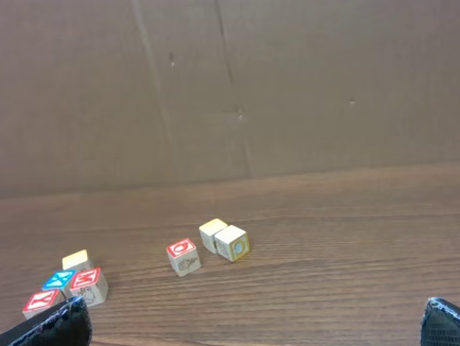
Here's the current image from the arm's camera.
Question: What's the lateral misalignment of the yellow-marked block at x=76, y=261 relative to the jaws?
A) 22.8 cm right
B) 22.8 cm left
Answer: B

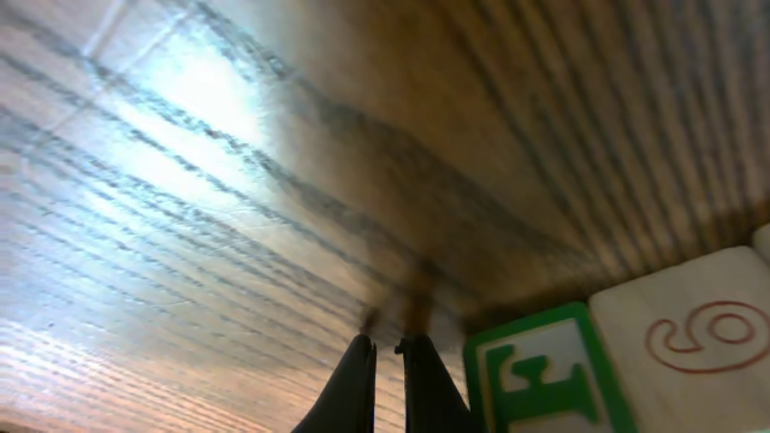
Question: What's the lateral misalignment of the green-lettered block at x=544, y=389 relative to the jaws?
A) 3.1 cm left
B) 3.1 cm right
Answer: B

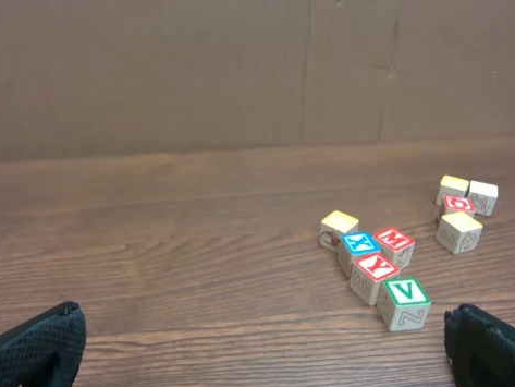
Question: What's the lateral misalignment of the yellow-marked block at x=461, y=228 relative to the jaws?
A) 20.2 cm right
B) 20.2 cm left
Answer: A

